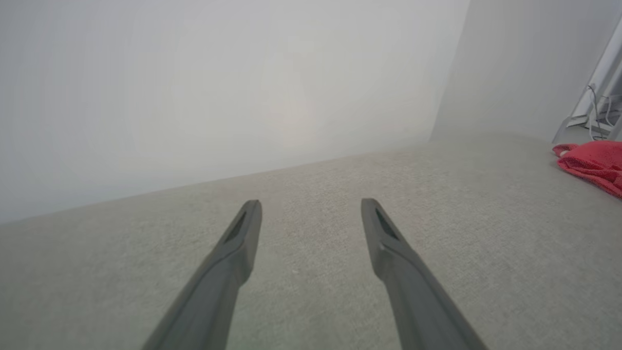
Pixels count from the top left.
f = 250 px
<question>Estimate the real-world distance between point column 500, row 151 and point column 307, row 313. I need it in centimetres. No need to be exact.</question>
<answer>44 cm</answer>
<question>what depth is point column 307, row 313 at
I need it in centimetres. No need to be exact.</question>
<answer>16 cm</answer>
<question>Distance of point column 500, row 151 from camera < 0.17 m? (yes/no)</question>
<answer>No</answer>
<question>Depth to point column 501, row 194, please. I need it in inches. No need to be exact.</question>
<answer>11 in</answer>
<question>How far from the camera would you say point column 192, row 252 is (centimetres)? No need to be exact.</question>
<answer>20 cm</answer>
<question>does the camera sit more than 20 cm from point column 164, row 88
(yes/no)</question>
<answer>Yes</answer>
